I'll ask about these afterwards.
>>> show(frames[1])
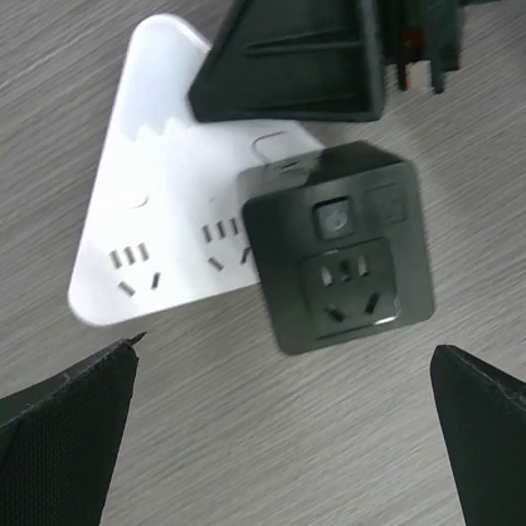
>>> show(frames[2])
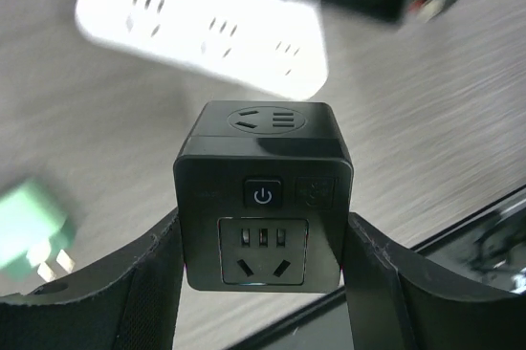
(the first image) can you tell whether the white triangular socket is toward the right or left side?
left
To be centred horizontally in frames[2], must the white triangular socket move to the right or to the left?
right
